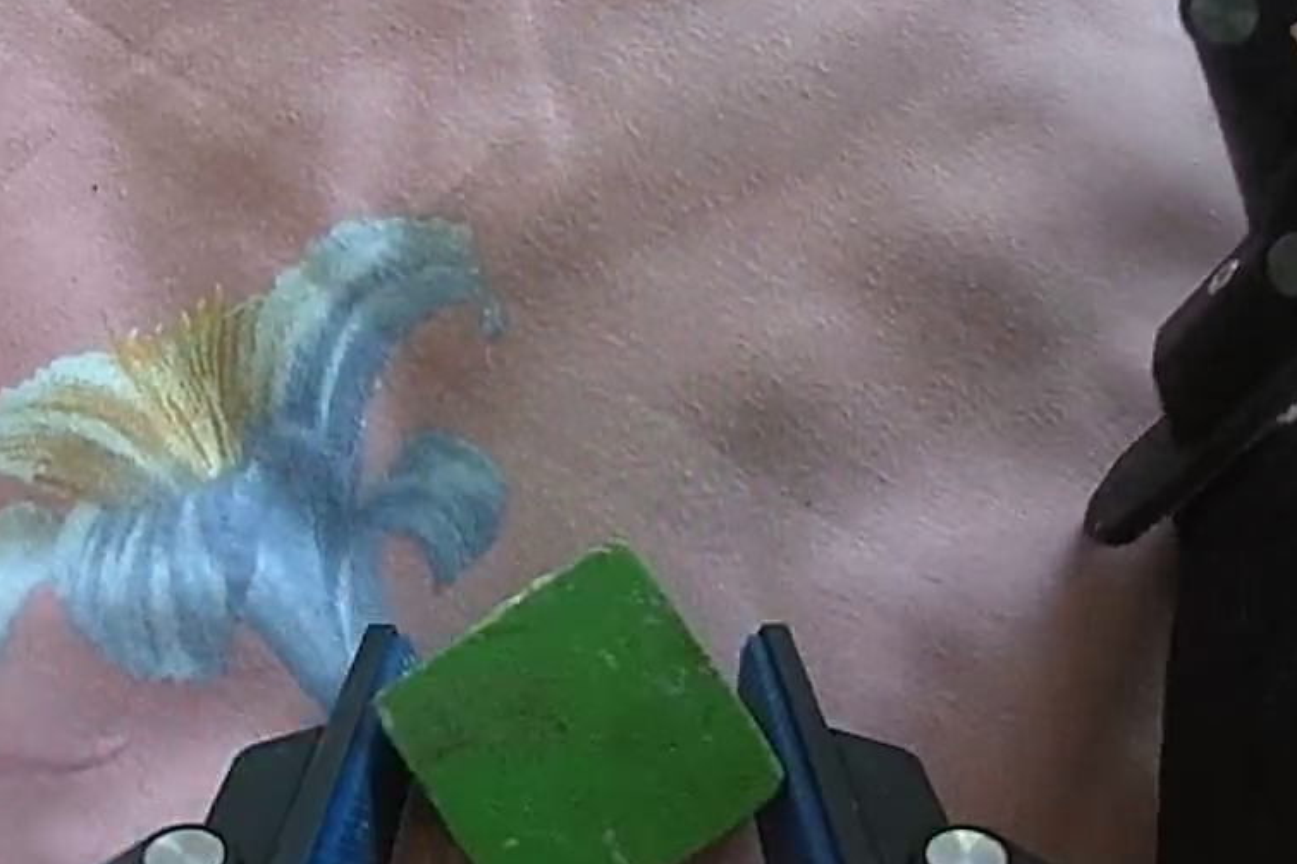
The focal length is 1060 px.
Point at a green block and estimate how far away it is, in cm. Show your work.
Location: (578, 744)
Opposite edges: (450, 829), (707, 657)
Apparent size = sqrt((707 - 450)^2 + (829 - 657)^2) = 309 px
Actual size: about 2.9 cm
Distance from the camera = focal length * actual size / apparent size = 1060 * 2.9 / 309 = 9.9 cm
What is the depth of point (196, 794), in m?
0.105
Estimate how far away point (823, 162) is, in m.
0.137
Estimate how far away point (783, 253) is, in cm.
13.4
